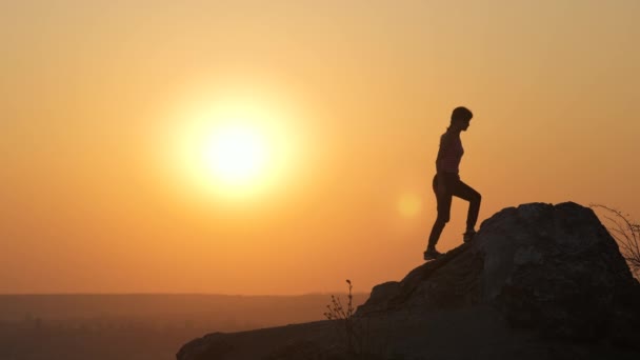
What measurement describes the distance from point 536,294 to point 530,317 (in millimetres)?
326

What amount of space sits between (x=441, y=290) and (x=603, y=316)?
270cm

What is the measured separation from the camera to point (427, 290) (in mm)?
16531

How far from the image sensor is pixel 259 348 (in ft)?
53.8

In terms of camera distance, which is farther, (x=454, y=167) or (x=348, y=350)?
(x=454, y=167)

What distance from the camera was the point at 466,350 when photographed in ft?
46.0

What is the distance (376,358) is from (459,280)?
111 inches

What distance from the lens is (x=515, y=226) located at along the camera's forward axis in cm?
1587

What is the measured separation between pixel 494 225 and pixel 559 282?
2.05 meters

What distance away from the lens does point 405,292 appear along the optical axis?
56.5 feet

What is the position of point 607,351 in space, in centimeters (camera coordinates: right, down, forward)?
(378, 225, 1427)

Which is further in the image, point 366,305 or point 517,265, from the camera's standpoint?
point 366,305

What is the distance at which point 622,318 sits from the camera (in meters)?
14.5

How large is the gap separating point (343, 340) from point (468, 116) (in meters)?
4.58

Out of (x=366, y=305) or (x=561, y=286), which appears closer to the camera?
(x=561, y=286)

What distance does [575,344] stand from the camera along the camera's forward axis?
1431cm

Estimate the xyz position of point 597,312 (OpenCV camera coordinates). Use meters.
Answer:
(3.69, 1.76, 14.47)

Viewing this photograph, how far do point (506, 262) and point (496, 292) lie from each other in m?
0.49

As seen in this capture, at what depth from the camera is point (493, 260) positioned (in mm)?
15680

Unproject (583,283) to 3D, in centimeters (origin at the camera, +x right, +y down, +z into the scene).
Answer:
(355, 139, 1462)

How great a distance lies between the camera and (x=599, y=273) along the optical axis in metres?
14.8
